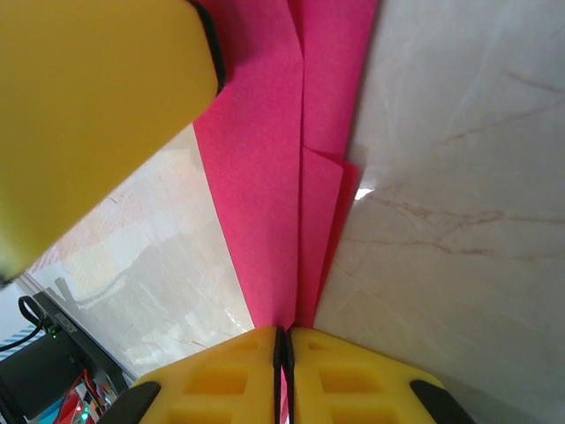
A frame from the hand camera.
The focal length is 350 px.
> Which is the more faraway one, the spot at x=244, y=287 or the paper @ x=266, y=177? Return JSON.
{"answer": "spot at x=244, y=287"}
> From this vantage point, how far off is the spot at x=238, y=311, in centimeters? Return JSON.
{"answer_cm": 10.9}
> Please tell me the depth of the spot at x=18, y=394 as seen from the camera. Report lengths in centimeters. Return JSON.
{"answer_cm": 30.5}
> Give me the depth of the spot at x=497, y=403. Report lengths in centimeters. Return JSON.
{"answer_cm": 6.1}
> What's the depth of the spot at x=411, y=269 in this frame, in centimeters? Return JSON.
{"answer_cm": 6.1}
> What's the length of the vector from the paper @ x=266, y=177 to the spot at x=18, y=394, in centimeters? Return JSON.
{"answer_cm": 36.6}
